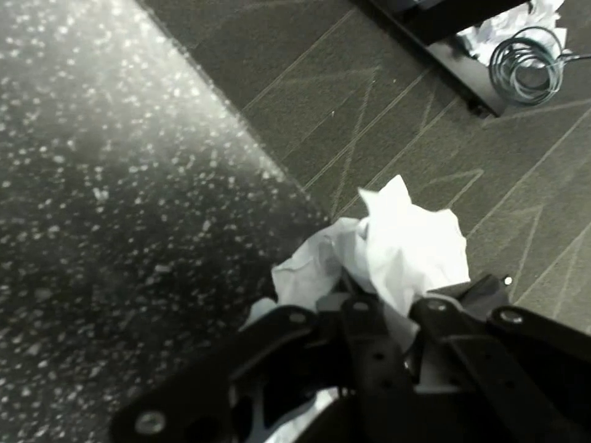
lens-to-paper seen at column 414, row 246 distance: 14.6 centimetres.
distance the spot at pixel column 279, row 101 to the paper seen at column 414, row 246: 93.6 centimetres.
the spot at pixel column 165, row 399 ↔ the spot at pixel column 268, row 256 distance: 9.0 centimetres.
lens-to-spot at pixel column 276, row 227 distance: 17.3 centimetres.
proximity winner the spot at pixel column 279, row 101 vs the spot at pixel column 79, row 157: The spot at pixel column 79, row 157.
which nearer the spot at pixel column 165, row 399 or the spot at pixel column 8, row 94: The spot at pixel column 165, row 399.
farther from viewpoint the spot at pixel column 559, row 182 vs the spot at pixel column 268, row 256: The spot at pixel column 559, row 182.
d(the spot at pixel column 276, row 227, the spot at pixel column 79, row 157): 7.3 centimetres.
